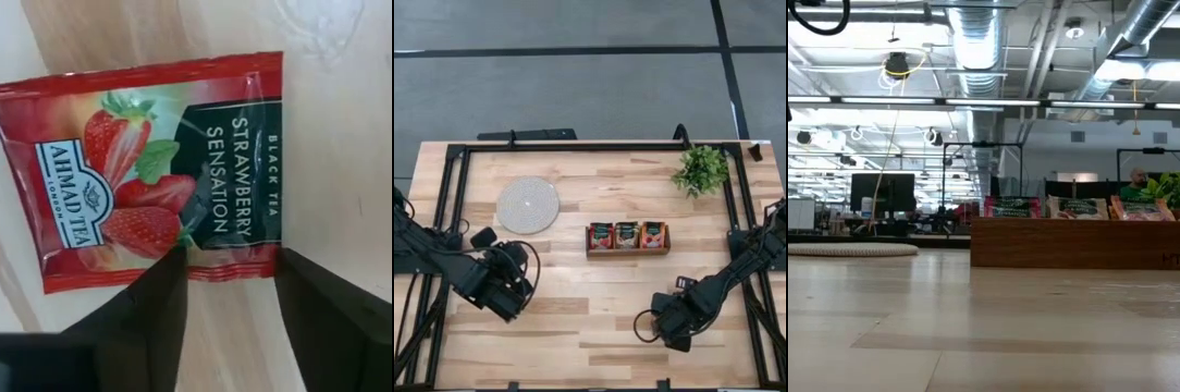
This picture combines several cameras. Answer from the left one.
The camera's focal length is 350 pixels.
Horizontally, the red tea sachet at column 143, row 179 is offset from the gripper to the left.
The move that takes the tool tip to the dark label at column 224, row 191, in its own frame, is 4 millimeters left, 29 millimeters up and 19 millimeters back.
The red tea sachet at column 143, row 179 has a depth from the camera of 80 millimeters.
